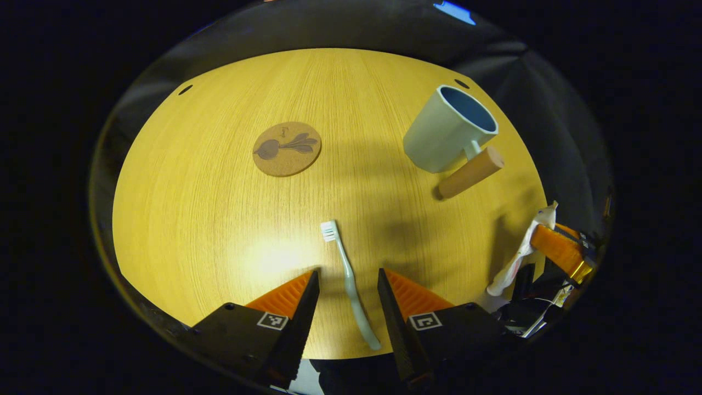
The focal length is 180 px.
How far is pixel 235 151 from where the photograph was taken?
0.598 feet

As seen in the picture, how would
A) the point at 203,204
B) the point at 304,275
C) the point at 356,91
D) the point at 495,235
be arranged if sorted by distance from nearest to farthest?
the point at 304,275, the point at 203,204, the point at 495,235, the point at 356,91

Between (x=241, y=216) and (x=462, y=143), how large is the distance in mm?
238

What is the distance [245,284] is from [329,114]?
0.26 m

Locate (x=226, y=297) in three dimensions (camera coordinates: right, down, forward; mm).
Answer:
(-139, 122, 131)

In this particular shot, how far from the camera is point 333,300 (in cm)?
15.1

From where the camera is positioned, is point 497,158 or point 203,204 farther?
point 203,204

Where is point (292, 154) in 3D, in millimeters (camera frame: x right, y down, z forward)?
(-68, -61, 189)

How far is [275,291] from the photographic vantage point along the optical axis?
0.332ft

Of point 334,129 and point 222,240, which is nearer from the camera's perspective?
point 222,240

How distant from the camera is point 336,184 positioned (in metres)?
0.19

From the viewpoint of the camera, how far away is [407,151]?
0.682 ft

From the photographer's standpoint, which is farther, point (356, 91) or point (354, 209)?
point (356, 91)

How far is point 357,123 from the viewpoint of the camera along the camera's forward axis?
0.22 m

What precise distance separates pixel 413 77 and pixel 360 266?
0.44 m

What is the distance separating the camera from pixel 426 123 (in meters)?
0.15

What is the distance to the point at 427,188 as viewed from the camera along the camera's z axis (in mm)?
202

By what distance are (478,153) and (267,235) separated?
0.711ft

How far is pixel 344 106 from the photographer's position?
226 mm

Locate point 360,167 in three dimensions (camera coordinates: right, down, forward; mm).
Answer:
(10, -45, 199)

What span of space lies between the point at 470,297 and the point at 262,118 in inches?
16.10

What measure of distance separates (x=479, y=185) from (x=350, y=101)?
0.25 metres

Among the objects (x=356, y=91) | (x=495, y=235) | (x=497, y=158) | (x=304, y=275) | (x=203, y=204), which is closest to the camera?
(x=497, y=158)
